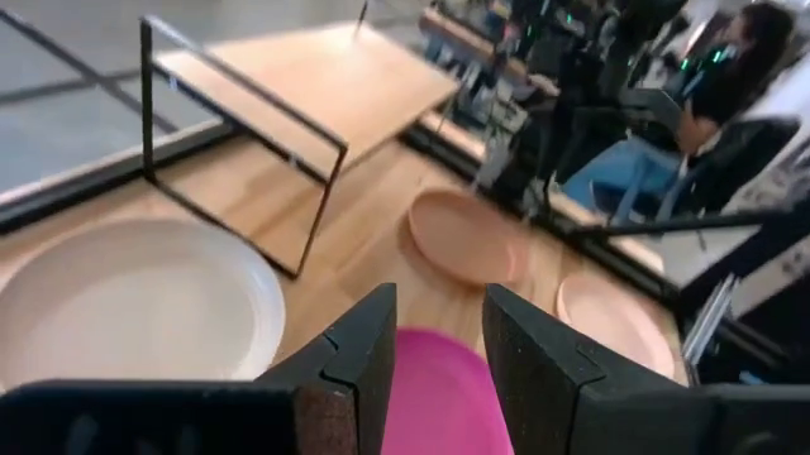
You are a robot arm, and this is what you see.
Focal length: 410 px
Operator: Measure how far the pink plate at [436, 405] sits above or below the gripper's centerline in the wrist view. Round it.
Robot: down 24 centimetres
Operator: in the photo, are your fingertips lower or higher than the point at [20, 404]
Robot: higher
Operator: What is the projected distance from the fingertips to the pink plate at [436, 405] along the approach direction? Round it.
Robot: 22 centimetres
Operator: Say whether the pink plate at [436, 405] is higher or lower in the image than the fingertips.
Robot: lower
